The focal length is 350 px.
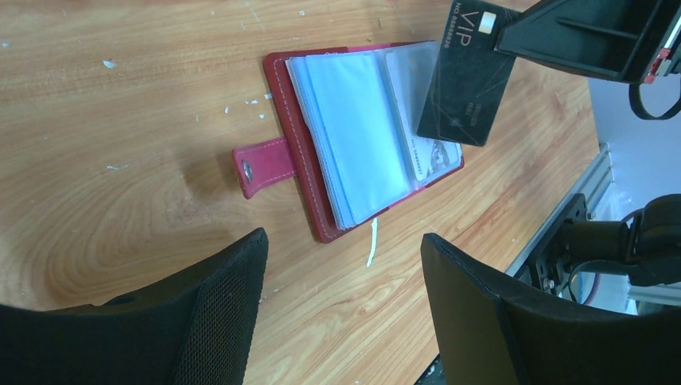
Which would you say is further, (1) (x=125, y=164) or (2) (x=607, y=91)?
(2) (x=607, y=91)

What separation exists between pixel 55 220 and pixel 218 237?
0.06 metres

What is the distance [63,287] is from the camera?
4.75 inches

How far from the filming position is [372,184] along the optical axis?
0.677ft

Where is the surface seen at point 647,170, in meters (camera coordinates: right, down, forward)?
(0.535, -0.046, 0.608)

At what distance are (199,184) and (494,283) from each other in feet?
0.41

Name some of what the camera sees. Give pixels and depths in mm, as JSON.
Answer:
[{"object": "thin white strip", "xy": [373, 243], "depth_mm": 220}]

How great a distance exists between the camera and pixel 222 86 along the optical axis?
0.16 metres

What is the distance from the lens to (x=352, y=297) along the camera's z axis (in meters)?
0.21

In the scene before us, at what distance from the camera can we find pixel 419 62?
0.24 m

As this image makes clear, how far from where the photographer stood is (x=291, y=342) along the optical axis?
17.9cm

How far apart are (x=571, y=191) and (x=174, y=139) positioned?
1.671 feet

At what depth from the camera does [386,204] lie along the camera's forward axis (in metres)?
0.21

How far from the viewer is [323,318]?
193 mm

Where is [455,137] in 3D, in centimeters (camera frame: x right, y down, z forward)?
(7.3, -3.9, 23.1)

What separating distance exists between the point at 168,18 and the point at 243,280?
0.12m

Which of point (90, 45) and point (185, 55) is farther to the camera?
point (185, 55)
